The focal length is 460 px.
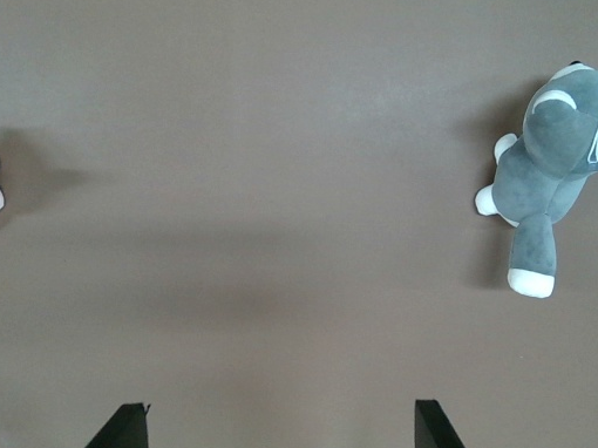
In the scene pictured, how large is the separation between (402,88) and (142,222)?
406 mm

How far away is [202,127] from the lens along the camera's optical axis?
2.066ft

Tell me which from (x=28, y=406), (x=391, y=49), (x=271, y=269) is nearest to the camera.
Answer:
(x=391, y=49)

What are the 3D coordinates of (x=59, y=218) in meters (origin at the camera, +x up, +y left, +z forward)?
(0.007, 0.345, 0.659)

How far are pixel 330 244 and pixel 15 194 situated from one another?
45.5 cm

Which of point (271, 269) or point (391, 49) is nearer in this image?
point (391, 49)

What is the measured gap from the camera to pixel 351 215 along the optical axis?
63.7cm

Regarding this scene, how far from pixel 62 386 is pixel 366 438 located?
0.478m

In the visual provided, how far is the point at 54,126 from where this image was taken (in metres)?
0.640

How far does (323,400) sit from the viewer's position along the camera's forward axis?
68.1cm

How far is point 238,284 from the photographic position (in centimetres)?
66.0

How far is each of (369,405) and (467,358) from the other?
16.3 centimetres

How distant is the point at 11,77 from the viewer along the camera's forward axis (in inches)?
24.91

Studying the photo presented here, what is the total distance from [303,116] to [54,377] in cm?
54.7

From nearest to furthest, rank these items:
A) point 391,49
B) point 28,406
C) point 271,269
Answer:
point 391,49
point 271,269
point 28,406

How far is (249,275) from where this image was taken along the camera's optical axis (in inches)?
25.88

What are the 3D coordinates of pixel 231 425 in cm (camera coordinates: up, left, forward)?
(-31.3, 10.5, 69.5)

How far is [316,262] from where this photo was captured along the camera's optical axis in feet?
2.130

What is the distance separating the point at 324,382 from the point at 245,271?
0.208 m

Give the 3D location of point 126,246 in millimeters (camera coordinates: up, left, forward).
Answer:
(-34, 250, 661)

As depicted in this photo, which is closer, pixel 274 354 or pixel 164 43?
pixel 164 43

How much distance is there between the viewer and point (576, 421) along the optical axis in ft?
2.185

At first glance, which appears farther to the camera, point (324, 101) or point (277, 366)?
point (277, 366)
